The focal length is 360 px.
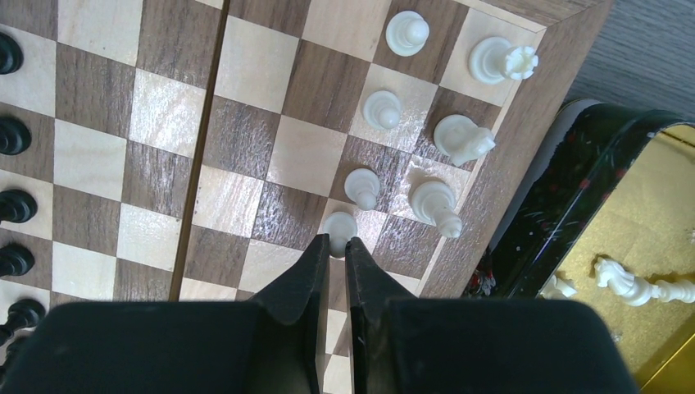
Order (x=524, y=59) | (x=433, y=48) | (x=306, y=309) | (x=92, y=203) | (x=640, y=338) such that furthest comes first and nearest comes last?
(x=640, y=338), (x=92, y=203), (x=433, y=48), (x=524, y=59), (x=306, y=309)

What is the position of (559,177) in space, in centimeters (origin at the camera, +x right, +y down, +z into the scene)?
(9.9, -1.1, 16.2)

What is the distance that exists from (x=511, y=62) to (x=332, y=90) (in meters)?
0.067

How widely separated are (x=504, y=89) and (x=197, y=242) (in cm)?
15.5

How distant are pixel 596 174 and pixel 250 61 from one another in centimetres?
14.7

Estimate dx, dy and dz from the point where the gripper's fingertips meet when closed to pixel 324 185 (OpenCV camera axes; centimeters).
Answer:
(-0.5, -2.5, 1.3)

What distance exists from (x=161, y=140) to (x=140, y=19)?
47 mm

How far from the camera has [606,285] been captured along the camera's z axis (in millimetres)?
208

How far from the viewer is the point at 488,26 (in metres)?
0.139

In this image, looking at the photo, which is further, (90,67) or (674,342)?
(674,342)

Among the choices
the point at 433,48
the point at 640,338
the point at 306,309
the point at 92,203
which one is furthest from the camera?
the point at 640,338

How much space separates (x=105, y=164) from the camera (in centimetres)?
15.5

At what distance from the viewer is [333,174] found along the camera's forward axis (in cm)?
16.0

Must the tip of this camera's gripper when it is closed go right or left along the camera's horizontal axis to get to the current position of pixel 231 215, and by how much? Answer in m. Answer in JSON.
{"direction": "left", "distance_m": 0.049}

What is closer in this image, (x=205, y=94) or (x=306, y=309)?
(x=306, y=309)

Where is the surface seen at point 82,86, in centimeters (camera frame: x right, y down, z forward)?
(-10.6, -4.6, 14.2)

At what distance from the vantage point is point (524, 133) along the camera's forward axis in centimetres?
15.7

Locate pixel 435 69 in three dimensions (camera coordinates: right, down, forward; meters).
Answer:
(0.038, -0.054, 0.145)

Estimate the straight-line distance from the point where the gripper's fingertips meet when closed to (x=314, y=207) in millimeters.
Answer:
25

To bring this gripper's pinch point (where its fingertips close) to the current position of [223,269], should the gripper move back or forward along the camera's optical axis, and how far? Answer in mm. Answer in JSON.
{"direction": "forward", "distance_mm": 27}

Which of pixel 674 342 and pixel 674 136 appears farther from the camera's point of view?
pixel 674 342

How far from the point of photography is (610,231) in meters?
0.203

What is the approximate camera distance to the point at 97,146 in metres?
0.151

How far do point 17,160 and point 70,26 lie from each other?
6.5 centimetres

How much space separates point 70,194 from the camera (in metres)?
0.160

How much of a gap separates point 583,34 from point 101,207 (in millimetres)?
221

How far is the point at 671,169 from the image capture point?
0.189m
